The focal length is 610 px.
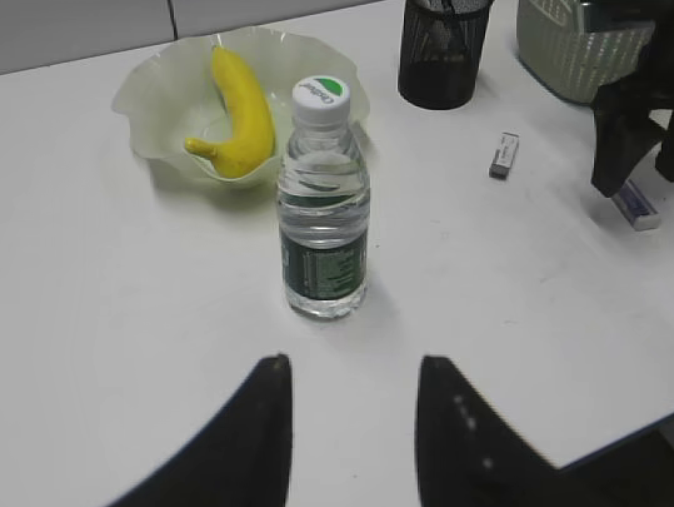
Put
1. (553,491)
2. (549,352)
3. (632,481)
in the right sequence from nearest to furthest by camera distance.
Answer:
(553,491) → (549,352) → (632,481)

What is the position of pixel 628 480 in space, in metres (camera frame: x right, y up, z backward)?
(0.522, -0.405, -1.122)

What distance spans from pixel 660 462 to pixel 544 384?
36.34 inches

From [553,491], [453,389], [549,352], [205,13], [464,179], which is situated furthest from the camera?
[205,13]

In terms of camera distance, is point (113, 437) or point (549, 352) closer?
point (113, 437)

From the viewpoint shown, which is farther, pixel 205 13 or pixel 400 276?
pixel 205 13

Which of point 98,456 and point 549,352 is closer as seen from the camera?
point 98,456

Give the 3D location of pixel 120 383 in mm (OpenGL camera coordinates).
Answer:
(-137, -82, -395)

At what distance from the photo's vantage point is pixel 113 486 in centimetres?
35.3

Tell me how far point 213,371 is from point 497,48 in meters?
0.482

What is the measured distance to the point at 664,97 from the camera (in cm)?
41.6

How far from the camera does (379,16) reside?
717 millimetres

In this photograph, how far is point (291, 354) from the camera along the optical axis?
1.348ft

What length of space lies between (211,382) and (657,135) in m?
0.352

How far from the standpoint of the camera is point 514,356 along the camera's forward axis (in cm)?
41.3

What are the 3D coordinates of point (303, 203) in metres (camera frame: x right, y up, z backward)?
(-0.019, 0.028, -0.346)

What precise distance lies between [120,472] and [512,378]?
0.244m

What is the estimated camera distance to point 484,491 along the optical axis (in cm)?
7.5

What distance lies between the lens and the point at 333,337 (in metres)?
0.420

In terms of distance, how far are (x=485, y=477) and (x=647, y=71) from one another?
0.427 metres

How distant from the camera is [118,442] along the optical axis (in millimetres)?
370

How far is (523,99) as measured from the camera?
2.003ft

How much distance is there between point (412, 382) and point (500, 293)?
0.333 feet
